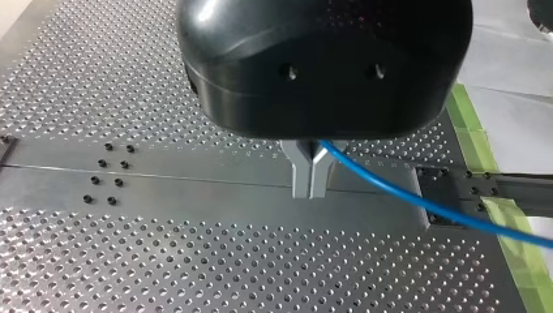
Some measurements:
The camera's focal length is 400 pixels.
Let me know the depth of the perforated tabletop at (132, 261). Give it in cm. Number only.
46.3
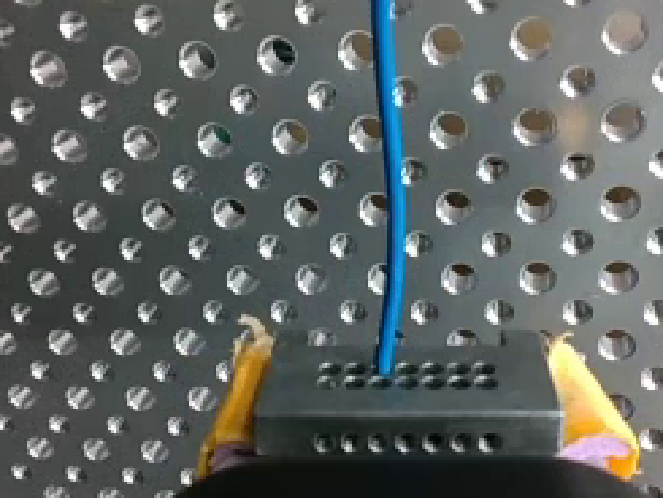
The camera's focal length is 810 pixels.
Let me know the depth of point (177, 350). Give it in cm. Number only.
24.2
